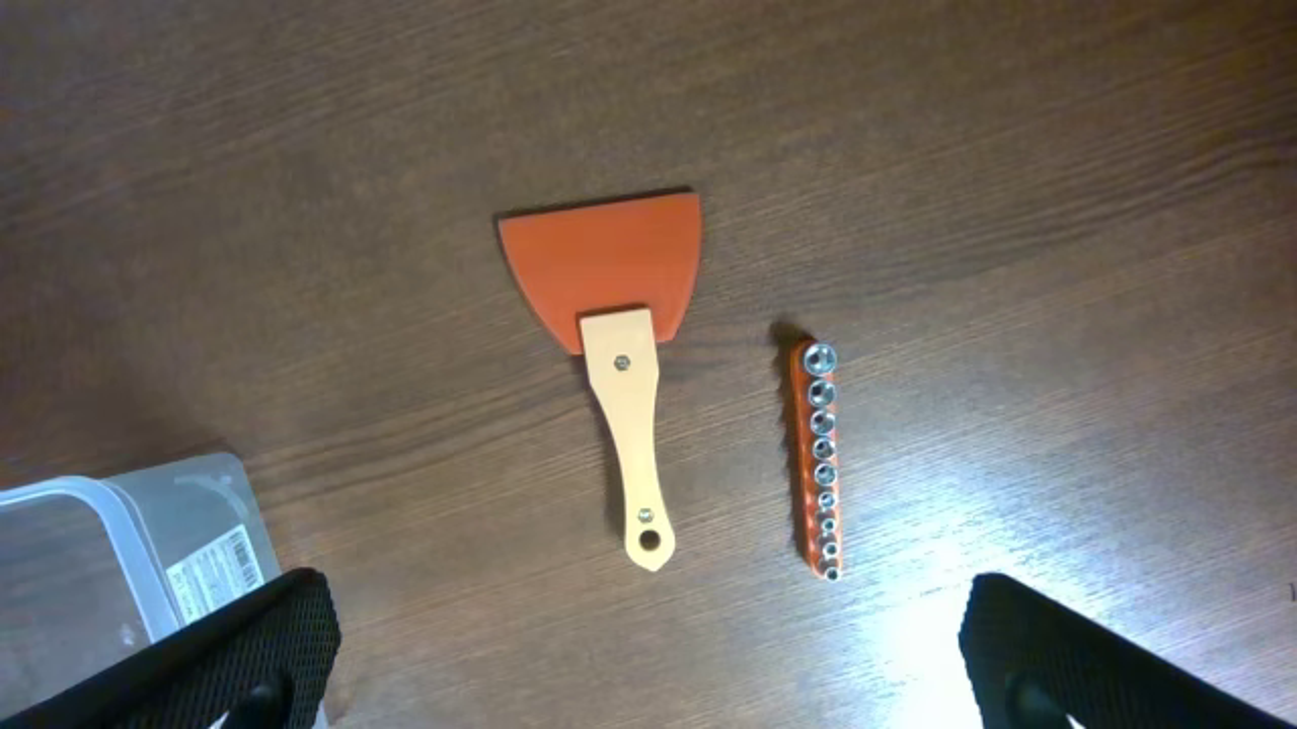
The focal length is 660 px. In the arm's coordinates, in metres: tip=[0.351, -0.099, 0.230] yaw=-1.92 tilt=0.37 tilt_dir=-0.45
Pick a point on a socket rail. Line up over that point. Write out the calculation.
Socket rail: at (815, 456)
Spot straight below the gripper: (626, 404)
Gap right in the picture ≈ 0.094 m
Gap up in the picture ≈ -0.027 m
Picture right, in the arm's axes = (cos(yaw), sin(yaw)) = (cos(-1.92), sin(-1.92)) = (-0.342, -0.940)
Picture up, in the arm's axes = (-sin(yaw), cos(yaw)) = (0.940, -0.342)
Move = gap right × picture right + gap up × picture up = 0.094 × (-0.342, -0.940) + (-0.027) × (0.940, -0.342) = (-0.058, -0.079) m
New position = tip + move = (0.351, -0.099) + (-0.058, -0.079) = (0.293, -0.178) m
Distance to move = √((-0.058)² + (-0.079)²) = 0.098 m
Lined up already (within 0.02 m)? 0.098 ≥ 0.02, so no
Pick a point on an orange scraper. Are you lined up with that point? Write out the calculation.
Orange scraper: at (619, 345)
Spot straight below the gripper: (626, 404)
Gap right in the picture ≈ -0.004 m
Gap up in the picture ≈ 0.028 m
Picture right, in the arm's axes = (cos(yaw), sin(yaw)) = (cos(-1.92), sin(-1.92)) = (-0.342, -0.940)
Picture up, in the arm's axes = (-sin(yaw), cos(yaw)) = (0.940, -0.342)
Move = gap right × picture right + gap up × picture up = -0.004 × (-0.342, -0.940) + 0.028 × (0.940, -0.342) = (0.028, -0.006) m
New position = tip + move = (0.351, -0.099) + (0.028, -0.006) = (0.379, -0.105) m
Distance to move = √(0.028² + (-0.006)²) = 0.029 m
Lined up (within 0.02 m)? 0.029 ≥ 0.02, so no
